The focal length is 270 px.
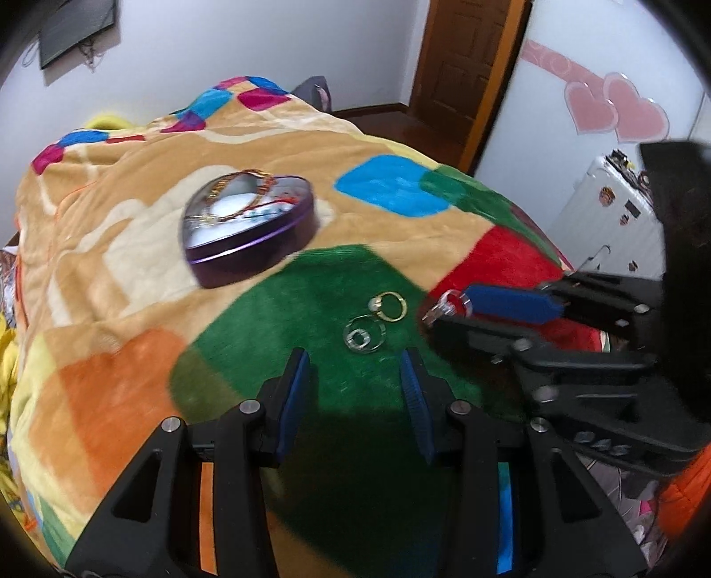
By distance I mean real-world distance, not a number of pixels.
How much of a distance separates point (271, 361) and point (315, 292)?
1.91 inches

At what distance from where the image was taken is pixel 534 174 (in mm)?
859

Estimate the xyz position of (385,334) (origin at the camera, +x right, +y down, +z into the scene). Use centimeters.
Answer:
(1.6, 2.6, 14.9)

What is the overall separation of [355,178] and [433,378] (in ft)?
0.659

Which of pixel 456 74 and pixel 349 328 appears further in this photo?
pixel 456 74

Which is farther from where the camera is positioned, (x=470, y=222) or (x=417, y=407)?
(x=470, y=222)

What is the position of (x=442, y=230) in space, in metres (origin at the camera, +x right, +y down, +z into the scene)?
(0.065, -0.043, 0.196)

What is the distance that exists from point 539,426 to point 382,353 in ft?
0.299

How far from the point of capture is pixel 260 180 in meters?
0.191

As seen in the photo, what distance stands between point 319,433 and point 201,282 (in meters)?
0.117

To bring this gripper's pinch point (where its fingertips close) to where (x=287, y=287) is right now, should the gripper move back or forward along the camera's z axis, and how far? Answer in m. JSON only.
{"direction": "forward", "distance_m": 0.032}

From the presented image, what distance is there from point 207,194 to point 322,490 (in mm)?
219

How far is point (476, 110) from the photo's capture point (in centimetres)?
137.7

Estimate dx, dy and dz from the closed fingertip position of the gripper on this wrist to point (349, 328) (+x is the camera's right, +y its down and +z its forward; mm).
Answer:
(-4, -12, 19)

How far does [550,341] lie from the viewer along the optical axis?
14.9 centimetres

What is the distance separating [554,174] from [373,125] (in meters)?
1.296

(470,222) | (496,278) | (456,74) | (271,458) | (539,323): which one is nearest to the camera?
(271,458)

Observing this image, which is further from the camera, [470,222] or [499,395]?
[470,222]

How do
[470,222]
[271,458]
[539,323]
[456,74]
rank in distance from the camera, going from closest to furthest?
[271,458] → [539,323] → [470,222] → [456,74]

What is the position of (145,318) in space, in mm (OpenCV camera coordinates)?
(-138, 21, 140)

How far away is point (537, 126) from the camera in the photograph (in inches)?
29.02

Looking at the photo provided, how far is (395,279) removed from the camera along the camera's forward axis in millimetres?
166

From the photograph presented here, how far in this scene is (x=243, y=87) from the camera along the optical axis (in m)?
0.520

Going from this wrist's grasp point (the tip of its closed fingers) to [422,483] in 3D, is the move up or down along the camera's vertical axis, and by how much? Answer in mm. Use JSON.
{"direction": "down", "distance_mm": 55}

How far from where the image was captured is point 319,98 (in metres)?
1.155

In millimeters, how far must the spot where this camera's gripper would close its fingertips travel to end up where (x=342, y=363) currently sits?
11

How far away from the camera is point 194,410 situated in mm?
108
